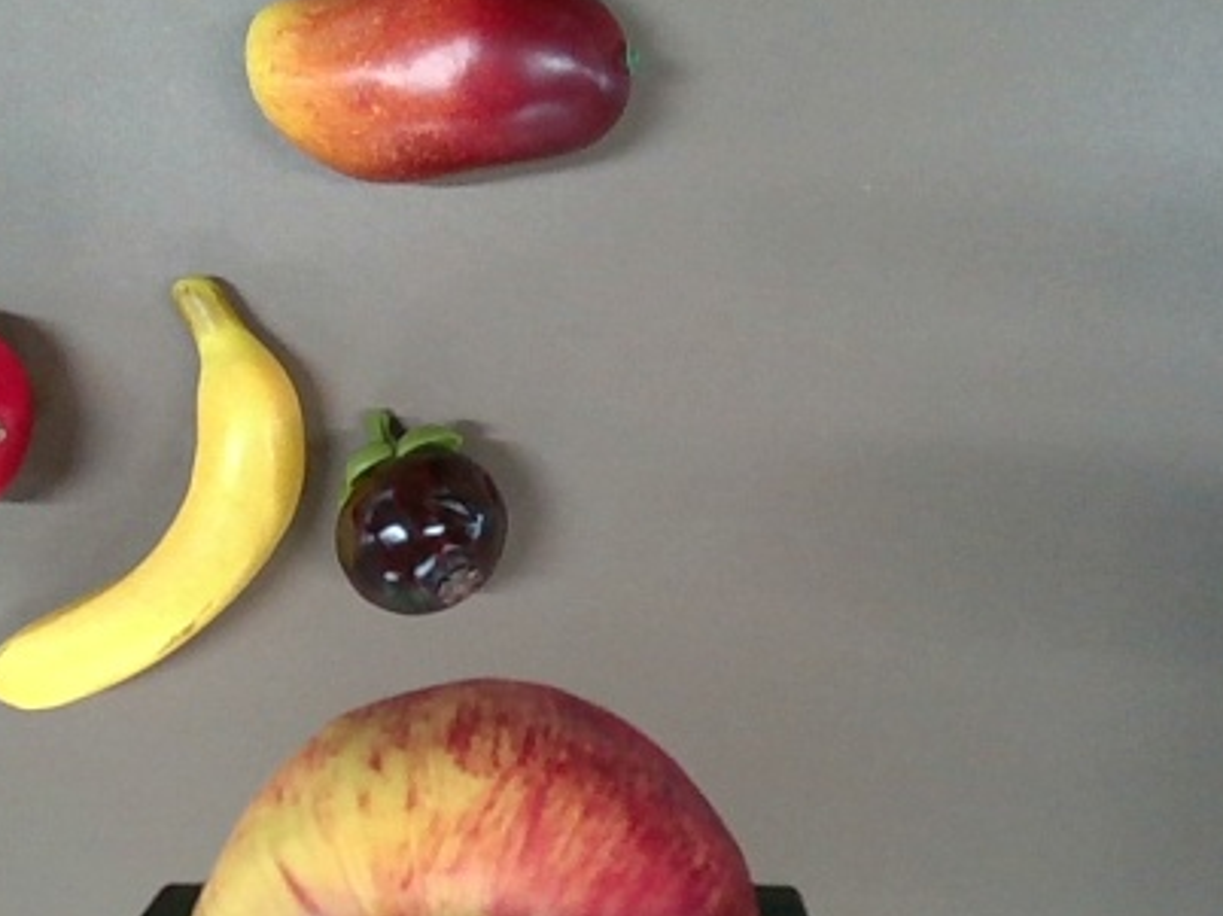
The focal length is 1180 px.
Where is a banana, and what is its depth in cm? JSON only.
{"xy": [111, 634], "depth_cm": 44.5}
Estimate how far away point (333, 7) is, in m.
0.357
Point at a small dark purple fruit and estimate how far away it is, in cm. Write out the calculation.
Location: (424, 515)
Endpoints: (396, 612), (446, 431)
Size in pixels = √((446 − 396)² + (612 − 431)²) = 188 px
Real size ≈ 6.6 cm
Depth = focal length × real size ÷ size in pixels = 1180 × 6.6 ÷ 188 = 41.4 cm
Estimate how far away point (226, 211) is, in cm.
42.5
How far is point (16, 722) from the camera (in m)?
0.505
